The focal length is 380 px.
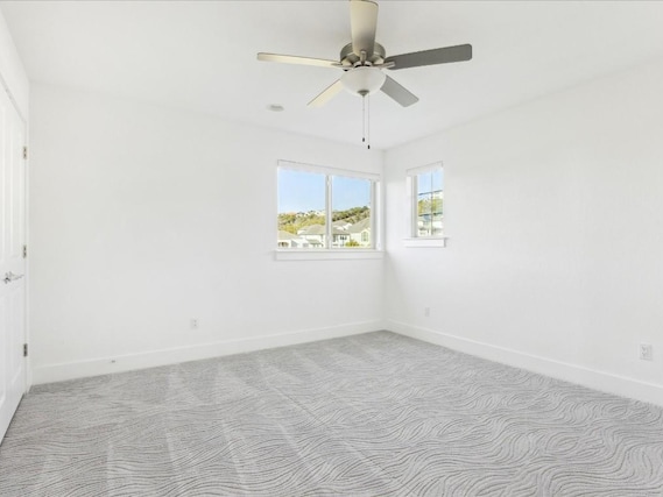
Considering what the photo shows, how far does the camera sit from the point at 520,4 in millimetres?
2081

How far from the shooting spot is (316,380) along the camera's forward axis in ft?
10.6

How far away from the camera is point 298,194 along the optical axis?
15.0 feet

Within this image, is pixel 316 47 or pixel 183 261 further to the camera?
pixel 183 261

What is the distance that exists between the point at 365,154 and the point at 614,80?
2.72 meters

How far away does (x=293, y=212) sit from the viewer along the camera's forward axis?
4.55 metres

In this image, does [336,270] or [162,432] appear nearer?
[162,432]

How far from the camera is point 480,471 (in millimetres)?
1908

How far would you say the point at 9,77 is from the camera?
2377 millimetres

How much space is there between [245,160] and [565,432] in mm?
3632

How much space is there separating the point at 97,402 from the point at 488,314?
11.5 feet

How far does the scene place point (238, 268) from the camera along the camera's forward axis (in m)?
4.06

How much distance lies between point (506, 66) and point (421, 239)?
2.20 m

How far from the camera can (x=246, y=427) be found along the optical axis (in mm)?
2373

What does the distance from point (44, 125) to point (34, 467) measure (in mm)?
2579

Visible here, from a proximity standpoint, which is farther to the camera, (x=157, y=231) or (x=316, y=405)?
(x=157, y=231)

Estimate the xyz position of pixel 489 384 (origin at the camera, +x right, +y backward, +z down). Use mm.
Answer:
(1312, -3115, 1129)

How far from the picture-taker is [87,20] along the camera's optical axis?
2242 millimetres

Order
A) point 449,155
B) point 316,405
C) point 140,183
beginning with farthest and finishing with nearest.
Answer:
1. point 449,155
2. point 140,183
3. point 316,405

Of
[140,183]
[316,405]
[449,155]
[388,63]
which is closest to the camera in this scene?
[388,63]

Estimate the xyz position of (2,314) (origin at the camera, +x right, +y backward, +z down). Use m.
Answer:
(-2.00, -2.30, 0.40)

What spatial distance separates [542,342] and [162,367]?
11.5 feet

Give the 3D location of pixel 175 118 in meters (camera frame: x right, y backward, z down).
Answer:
(-1.51, -3.67, -1.27)
